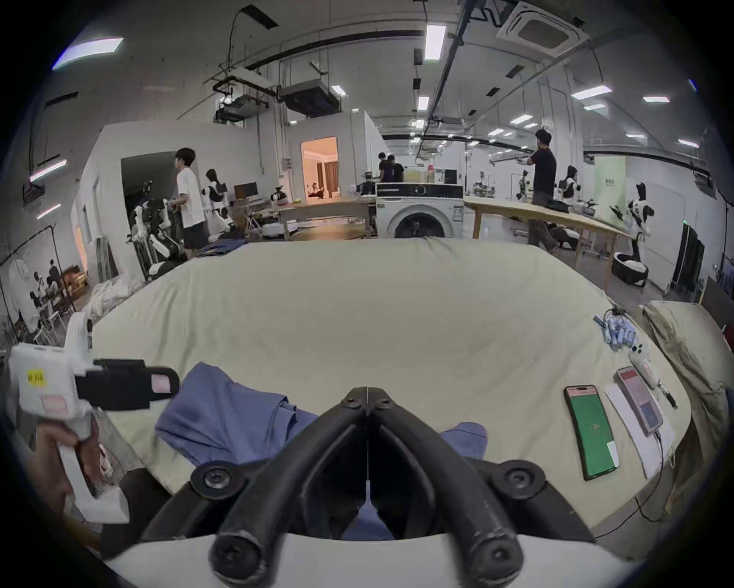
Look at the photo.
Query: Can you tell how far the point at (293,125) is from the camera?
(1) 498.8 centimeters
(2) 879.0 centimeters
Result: (1) 498.8 centimeters
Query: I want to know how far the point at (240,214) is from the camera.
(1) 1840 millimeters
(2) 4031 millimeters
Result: (2) 4031 millimeters
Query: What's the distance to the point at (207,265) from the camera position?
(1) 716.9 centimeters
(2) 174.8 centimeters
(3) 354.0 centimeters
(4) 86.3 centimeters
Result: (4) 86.3 centimeters
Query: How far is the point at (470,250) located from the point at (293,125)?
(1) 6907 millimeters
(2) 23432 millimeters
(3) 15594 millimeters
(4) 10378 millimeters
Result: (1) 6907 millimeters
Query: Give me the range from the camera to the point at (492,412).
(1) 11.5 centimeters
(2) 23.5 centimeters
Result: (2) 23.5 centimeters
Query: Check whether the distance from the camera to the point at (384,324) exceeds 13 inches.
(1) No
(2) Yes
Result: (2) Yes
